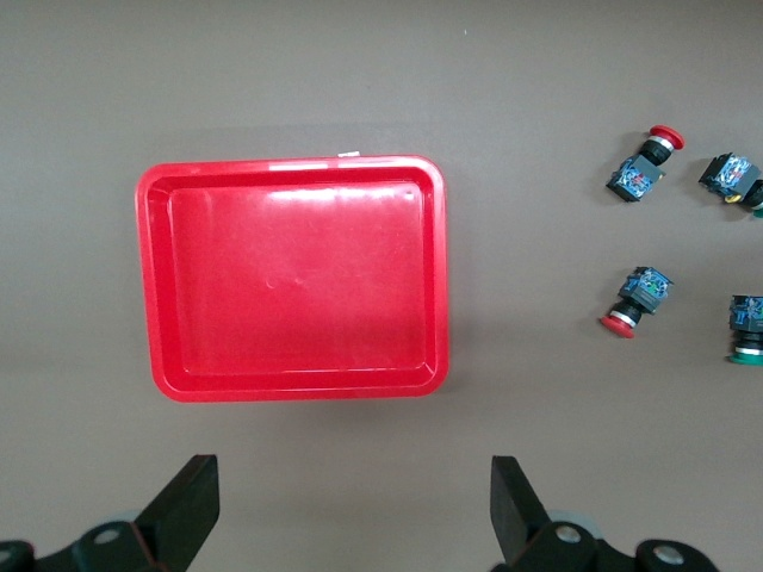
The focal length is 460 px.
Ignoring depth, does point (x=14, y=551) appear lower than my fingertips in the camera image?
Yes
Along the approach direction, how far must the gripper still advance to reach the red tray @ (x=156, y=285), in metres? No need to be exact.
0.34 m
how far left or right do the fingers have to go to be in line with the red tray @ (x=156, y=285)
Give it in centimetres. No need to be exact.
Left by 24 cm
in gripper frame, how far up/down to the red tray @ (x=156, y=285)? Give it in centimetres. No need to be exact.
Up by 4 cm
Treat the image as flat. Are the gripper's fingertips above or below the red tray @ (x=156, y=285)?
Below
